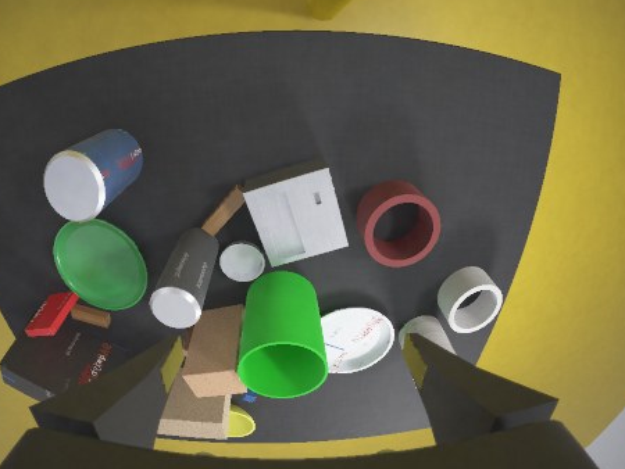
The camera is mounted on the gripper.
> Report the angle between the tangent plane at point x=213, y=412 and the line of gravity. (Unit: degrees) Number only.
0
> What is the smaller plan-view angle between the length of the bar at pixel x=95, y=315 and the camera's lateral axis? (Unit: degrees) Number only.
17
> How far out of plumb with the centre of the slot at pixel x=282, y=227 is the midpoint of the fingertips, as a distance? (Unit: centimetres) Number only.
6.9
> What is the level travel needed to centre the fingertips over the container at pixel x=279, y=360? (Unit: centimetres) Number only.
20.7
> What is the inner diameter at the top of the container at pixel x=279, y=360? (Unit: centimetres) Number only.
9.6
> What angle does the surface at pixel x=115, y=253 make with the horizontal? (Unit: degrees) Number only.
0
